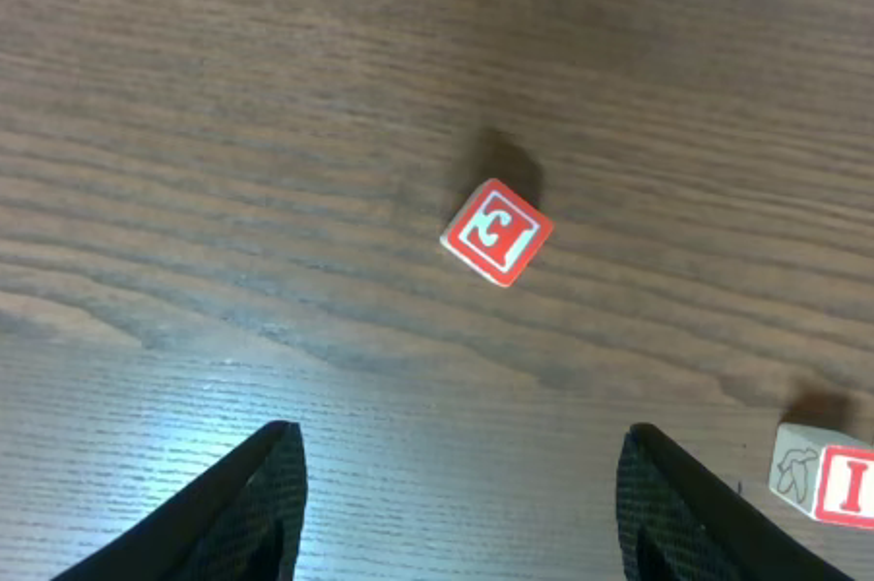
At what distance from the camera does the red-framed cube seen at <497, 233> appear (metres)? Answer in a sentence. From the lens, the red-framed cube seen at <497, 233> is about 0.23 metres away.
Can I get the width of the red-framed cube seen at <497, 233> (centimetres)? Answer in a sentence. The red-framed cube seen at <497, 233> is roughly 3 centimetres across.
